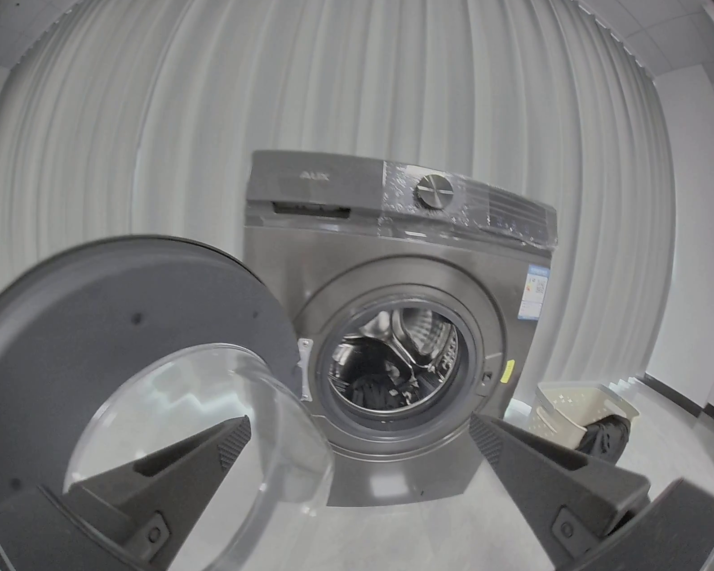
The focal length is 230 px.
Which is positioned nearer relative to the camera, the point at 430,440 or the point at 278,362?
the point at 278,362

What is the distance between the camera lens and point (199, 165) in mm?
656

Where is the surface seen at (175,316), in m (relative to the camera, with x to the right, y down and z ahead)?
(-0.131, 0.020, 0.140)

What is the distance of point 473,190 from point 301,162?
0.29m

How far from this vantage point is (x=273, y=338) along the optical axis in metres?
0.27

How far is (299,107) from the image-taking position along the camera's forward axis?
27.51 inches

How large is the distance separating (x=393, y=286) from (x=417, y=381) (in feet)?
1.63

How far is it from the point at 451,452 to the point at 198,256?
2.098ft

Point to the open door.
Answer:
(132, 334)

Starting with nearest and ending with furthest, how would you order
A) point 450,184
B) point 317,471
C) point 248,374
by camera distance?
point 248,374 < point 317,471 < point 450,184

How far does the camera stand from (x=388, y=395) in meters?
0.65

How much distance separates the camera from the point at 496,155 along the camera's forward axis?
781mm

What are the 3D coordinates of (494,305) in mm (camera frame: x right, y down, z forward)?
(266, 36, 408)

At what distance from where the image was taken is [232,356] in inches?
7.75

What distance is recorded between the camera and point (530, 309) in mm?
414

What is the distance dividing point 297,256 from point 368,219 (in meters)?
0.12

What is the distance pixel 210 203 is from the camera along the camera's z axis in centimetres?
68.6

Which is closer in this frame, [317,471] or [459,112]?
[317,471]
